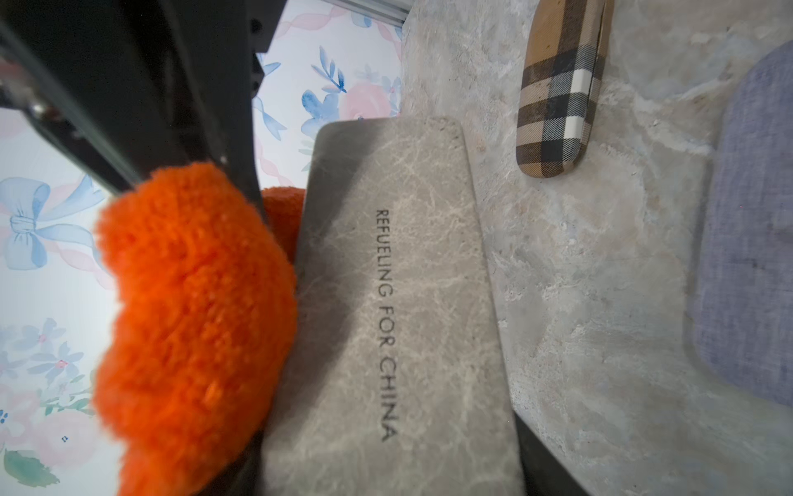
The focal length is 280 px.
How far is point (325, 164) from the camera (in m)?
0.119
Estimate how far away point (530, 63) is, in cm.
26.2
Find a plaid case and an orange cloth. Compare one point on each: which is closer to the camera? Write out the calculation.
Plaid case: at (568, 36), depth ≈ 23.1 cm
Orange cloth: at (196, 261), depth ≈ 5.7 cm
Depths: 5.7 < 23.1
Closer to the camera: orange cloth
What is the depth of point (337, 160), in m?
0.119
